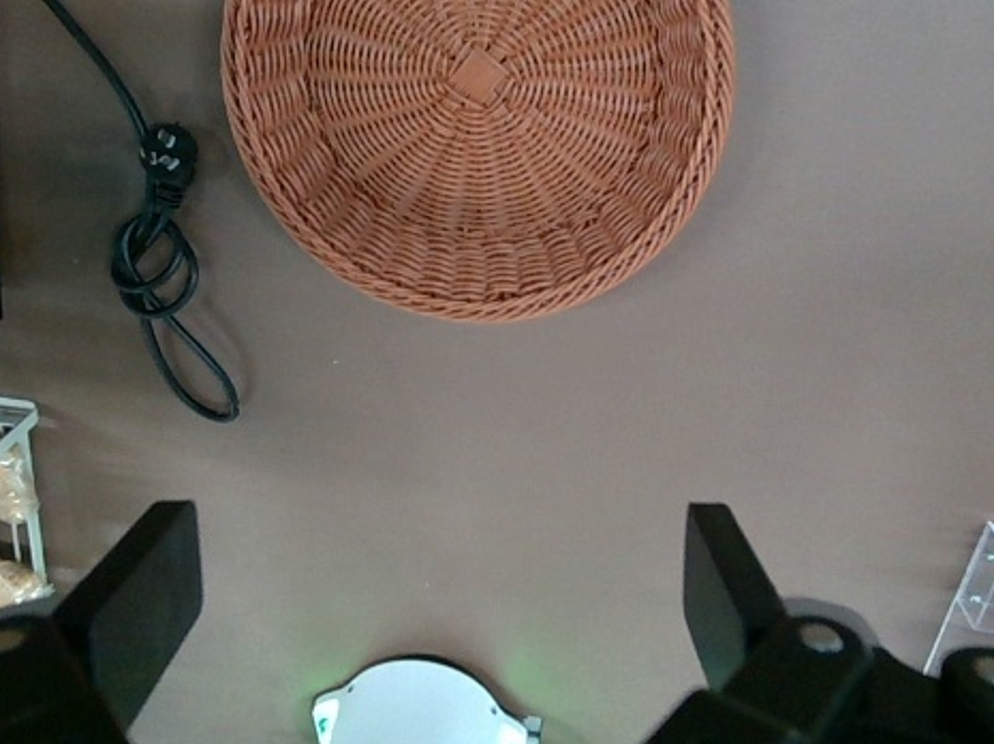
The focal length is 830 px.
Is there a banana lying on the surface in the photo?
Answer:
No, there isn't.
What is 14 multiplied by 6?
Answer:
14 multiplied by 6 is 84.
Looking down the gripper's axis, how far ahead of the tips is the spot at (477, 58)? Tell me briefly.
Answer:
361 millimeters ahead.
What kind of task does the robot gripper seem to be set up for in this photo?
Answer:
Picking up or moving tabletop objects
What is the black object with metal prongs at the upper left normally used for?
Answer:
It is normally used to connect an electrical device to a power outlet.
